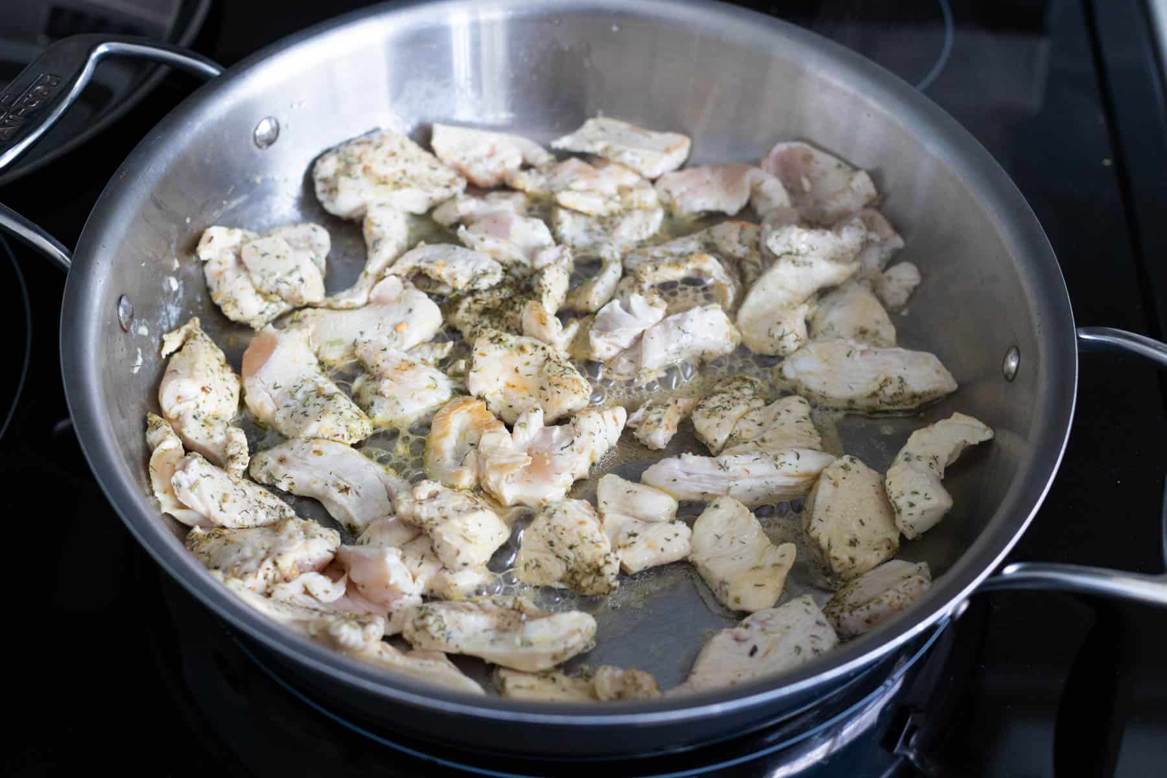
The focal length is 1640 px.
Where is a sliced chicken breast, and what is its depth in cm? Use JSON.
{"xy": [502, 633], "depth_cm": 46.9}
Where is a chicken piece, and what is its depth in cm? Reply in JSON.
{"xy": [739, 476], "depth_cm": 52.2}
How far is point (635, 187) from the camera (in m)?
0.627
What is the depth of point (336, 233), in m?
0.619
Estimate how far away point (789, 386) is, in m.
0.562
